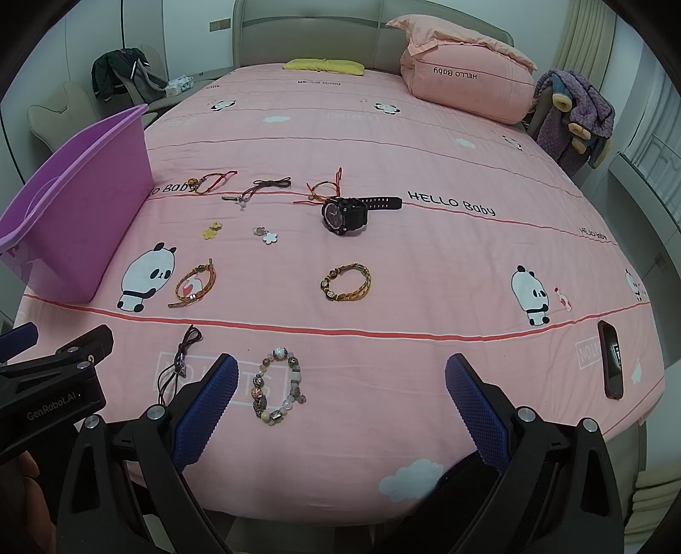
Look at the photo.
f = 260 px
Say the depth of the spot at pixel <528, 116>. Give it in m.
0.978 m.
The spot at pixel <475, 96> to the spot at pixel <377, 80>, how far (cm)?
54.9 cm.
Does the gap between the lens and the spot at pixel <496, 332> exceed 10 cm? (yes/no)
Yes.
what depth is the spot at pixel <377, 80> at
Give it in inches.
42.3 in.
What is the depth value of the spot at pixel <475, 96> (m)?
0.821 m.
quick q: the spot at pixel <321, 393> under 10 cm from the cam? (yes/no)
No.
